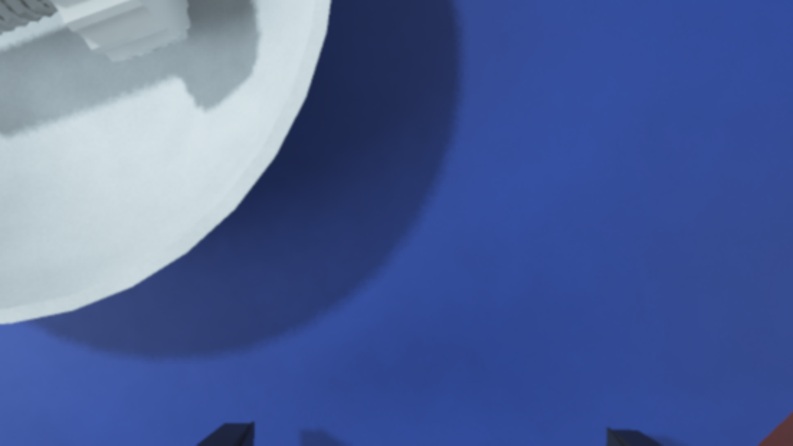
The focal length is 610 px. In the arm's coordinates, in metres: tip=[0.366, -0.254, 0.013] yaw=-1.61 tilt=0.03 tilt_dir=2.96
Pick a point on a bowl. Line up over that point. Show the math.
Bowl: pixel (110, 143)
Spot straight below the gripper: (425, 398)
Gap right in the picture ≈ -0.084 m
Gap up in the picture ≈ 0.070 m
Picture right, in the arm's axes = (cos(yaw), sin(yaw)) = (cos(-1.61), sin(-1.61)) = (-0.039, -0.999)
Picture up, in the arm's axes = (-sin(yaw), cos(yaw)) = (0.999, -0.039)
Move = gap right × picture right + gap up × picture up = -0.084 × (-0.039, -0.999) + 0.070 × (0.999, -0.039) = (0.073, 0.081) m
New position = tip + move = (0.366, -0.254) + (0.073, 0.081) = (0.439, -0.173) m
Distance to move = √(0.073² + 0.081²) = 0.109 m
Lined up already (within 0.02 m)? 0.109 ≥ 0.02, so no
